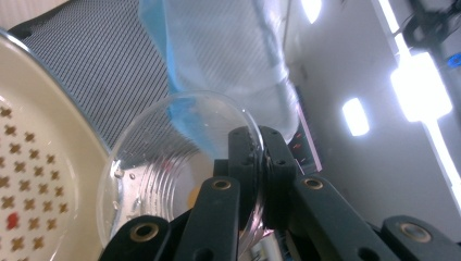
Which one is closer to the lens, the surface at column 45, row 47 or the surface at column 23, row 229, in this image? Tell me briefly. Pretty sure it's the surface at column 23, row 229.
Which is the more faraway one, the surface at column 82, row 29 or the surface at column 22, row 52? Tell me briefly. The surface at column 82, row 29, I'd say.
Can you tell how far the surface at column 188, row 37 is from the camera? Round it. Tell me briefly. Approximately 0.16 metres.
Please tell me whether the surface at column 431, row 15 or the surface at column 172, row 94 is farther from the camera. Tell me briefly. The farther one is the surface at column 431, row 15.
